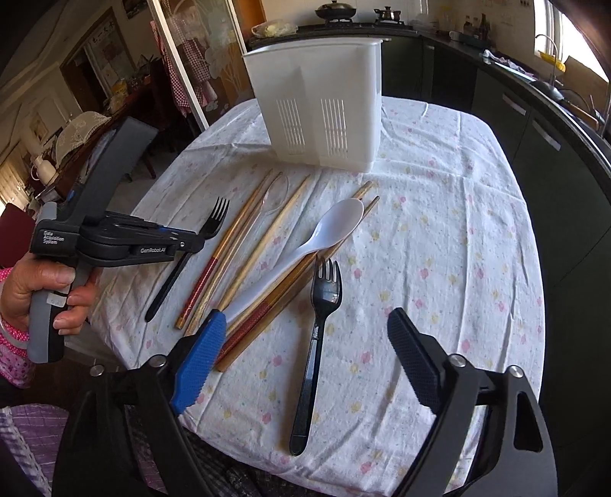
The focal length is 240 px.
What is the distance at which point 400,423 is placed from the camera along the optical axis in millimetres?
129

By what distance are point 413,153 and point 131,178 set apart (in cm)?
270.3

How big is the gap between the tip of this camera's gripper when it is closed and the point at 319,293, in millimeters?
54

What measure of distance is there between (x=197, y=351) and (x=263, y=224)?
188 millimetres

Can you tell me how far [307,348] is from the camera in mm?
175

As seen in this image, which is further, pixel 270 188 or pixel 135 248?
pixel 270 188

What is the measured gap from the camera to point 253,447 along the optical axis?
0.134 meters

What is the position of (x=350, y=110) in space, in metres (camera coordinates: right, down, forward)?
(0.047, -0.142, 0.202)

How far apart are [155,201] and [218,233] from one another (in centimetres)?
17.3

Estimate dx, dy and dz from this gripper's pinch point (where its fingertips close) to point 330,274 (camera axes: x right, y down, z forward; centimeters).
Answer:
(2.2, -1.8, 6.8)

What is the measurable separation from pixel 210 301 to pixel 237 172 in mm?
195

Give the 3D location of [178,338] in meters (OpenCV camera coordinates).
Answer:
(-0.122, 0.083, 0.196)

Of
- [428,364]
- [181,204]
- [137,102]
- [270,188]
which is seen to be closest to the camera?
[428,364]

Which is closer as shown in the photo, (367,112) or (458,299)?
(458,299)

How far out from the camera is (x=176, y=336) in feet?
0.645

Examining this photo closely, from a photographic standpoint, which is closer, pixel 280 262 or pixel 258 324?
pixel 258 324

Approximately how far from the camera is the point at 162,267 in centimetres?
24.5

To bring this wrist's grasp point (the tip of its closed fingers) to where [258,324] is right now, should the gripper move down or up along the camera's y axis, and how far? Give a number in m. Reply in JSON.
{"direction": "down", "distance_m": 0.023}

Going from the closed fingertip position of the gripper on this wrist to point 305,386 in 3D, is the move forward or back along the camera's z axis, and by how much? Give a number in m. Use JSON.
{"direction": "forward", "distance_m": 0.028}

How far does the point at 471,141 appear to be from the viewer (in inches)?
11.17

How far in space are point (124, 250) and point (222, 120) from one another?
454mm

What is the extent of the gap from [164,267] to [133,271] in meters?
0.061

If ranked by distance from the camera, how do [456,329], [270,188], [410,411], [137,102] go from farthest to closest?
[137,102]
[270,188]
[456,329]
[410,411]

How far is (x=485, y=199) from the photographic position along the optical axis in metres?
0.218

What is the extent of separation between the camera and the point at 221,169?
0.331m

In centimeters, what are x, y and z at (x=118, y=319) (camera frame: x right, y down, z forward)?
(-22.7, 8.2, 21.5)

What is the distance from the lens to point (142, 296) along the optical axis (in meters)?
0.229
